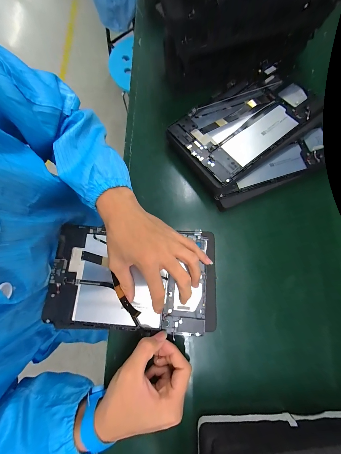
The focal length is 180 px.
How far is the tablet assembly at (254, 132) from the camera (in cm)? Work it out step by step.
Edges: (192, 160), (300, 85)
Real span ≈ 22.7 cm
Span in pixels = √((300 - 192)² + (160 - 85)²) = 131 px
Distance = focal length × real span / span in pixels = 180 × 22.7 / 131 = 31.2 cm
